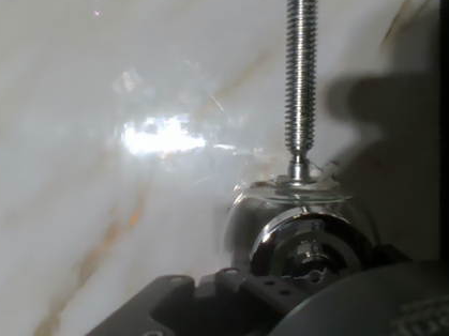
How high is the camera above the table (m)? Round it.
Approximately 0.28 meters

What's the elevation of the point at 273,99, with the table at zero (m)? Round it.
Approximately 0.00 meters

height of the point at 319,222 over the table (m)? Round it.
Approximately 0.08 meters

